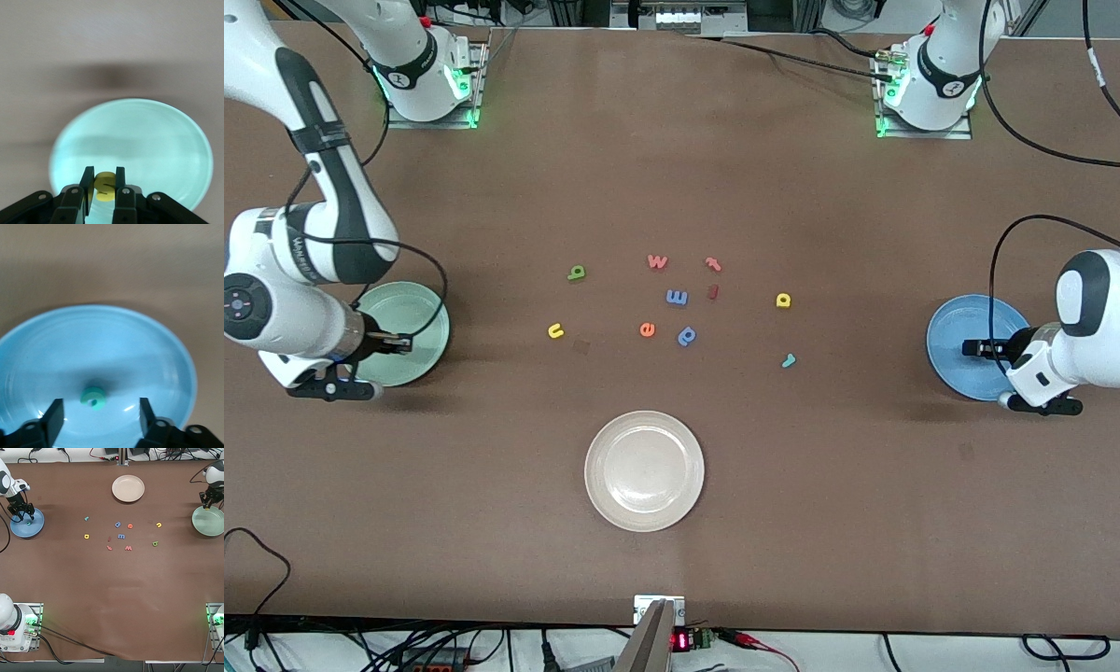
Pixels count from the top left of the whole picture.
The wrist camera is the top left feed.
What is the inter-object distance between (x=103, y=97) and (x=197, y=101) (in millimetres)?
117

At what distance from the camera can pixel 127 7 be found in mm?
193

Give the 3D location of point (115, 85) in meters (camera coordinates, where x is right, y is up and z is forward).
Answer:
(0.004, 0.032, 0.218)

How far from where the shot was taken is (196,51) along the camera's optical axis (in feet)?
0.669

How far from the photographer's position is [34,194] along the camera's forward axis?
0.112m

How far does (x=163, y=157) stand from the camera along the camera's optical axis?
0.239m

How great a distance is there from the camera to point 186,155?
0.234 m

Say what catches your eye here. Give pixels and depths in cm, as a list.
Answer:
- green plate (163,140): 23.1 cm

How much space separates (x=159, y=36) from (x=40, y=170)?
23.3cm

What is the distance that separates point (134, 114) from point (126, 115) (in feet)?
0.034

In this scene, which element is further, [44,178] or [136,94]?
[44,178]

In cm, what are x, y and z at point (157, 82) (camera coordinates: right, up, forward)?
(5.4, 3.6, 21.5)

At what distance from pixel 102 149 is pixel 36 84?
0.115 m

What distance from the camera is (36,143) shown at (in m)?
0.242

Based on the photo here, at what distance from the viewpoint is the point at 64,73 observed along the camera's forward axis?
0.705 ft

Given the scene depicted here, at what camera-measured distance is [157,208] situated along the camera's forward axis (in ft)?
0.328

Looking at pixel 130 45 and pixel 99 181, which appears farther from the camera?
pixel 130 45

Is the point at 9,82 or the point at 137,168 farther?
the point at 137,168
